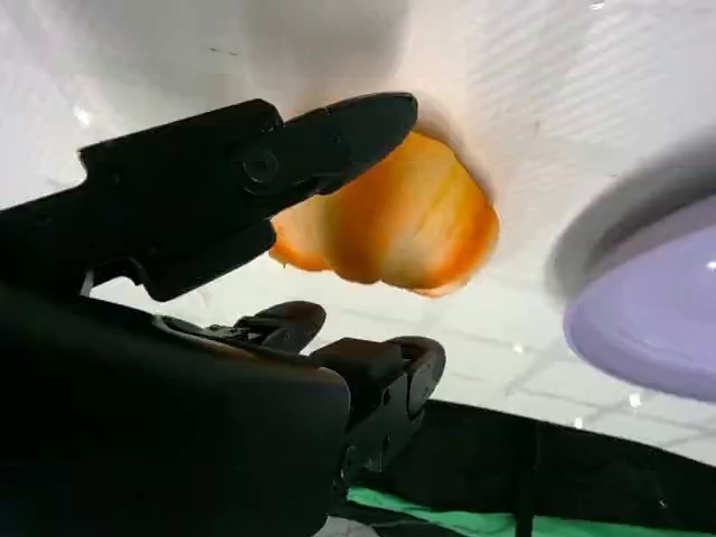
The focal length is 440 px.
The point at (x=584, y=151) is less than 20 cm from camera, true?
yep
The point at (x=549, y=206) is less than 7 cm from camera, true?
nope
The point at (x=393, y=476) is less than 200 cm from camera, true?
yep
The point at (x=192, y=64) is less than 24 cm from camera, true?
yep
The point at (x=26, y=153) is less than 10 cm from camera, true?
nope
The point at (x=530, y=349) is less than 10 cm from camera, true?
nope
